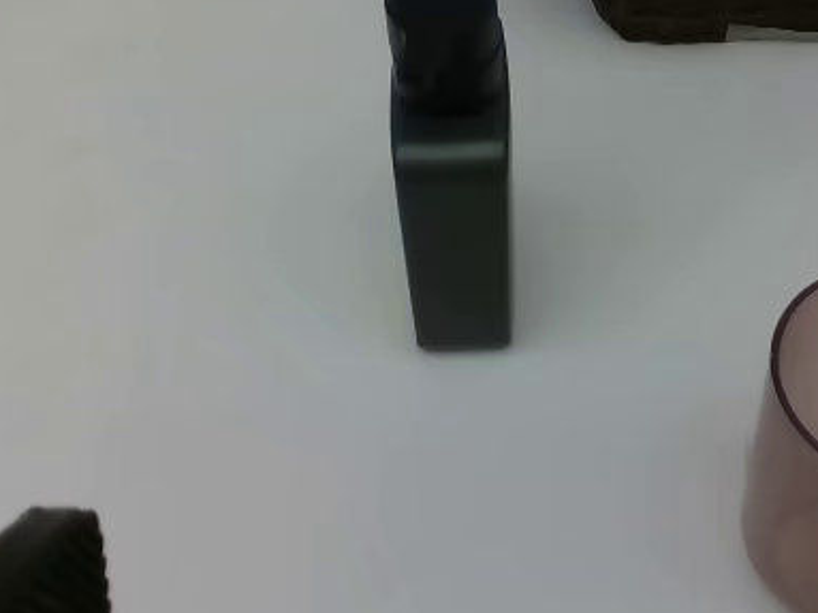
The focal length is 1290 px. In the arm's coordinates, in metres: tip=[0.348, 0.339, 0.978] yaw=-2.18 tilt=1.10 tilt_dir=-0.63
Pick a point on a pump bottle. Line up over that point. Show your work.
Pump bottle: at (449, 161)
Where the gripper would land: below the picture
Offset right in the picture ≈ -0.005 m
Offset up in the picture ≈ 0.184 m
Picture right, in the arm's axes = (cos(yaw), sin(yaw)) = (cos(-2.18), sin(-2.18)) = (-0.572, -0.820)
Picture up, in the arm's axes = (-sin(yaw), cos(yaw)) = (0.820, -0.572)
Move = offset right * picture right + offset up * picture up = -0.005 * (-0.572, -0.820) + 0.184 * (0.820, -0.572) = (0.154, -0.101) m
Goal = tip + move = (0.348, 0.339) + (0.154, -0.101) = (0.502, 0.238) m
Distance to move = sqrt(0.154^2 + (-0.101)^2) = 0.184 m
Already lined up (within 0.02 m)? 0.184 >= 0.02, so no
